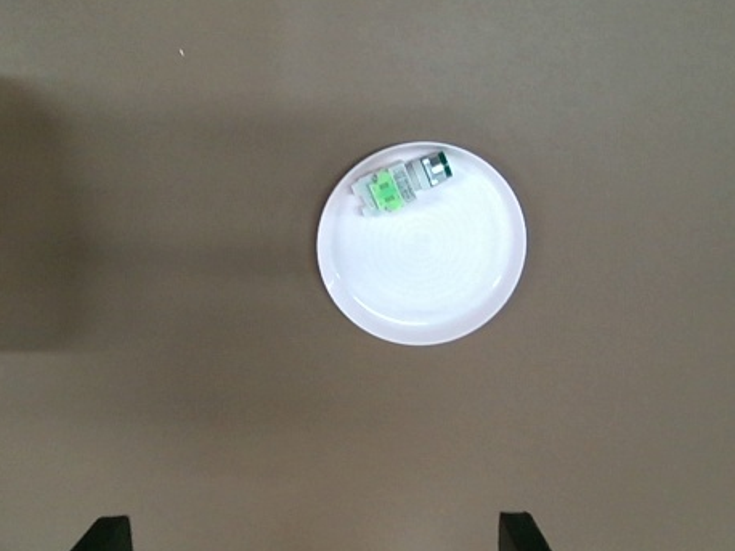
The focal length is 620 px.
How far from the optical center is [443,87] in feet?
1.740

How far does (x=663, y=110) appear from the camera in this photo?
0.533m

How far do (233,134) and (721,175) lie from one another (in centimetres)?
42.8

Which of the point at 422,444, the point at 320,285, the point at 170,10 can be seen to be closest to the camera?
the point at 170,10

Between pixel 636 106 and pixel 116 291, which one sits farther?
pixel 116 291

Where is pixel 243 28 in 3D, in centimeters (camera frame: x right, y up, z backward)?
(-10.3, 20.4, -51.9)

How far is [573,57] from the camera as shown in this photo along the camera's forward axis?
52.2 centimetres

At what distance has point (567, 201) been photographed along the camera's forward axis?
0.557 metres

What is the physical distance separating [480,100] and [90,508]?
57.8 centimetres

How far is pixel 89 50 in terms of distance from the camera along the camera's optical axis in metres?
0.525

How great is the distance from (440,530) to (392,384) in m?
0.183

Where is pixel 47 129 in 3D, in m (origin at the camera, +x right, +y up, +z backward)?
(-0.282, 0.128, -0.544)

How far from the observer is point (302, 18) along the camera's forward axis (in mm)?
516

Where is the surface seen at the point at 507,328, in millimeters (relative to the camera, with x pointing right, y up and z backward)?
(133, -51, -592)

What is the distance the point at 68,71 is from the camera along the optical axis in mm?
530

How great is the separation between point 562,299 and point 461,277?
0.098 m

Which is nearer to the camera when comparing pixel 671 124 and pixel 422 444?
pixel 671 124

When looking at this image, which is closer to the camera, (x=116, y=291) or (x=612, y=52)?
(x=612, y=52)

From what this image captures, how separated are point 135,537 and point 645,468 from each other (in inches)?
21.70

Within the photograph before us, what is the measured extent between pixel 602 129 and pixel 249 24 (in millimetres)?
311

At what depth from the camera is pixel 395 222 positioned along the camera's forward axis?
56.3 cm

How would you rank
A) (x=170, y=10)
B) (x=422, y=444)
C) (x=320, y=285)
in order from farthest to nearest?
(x=422, y=444)
(x=320, y=285)
(x=170, y=10)

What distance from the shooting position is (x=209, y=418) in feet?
2.046
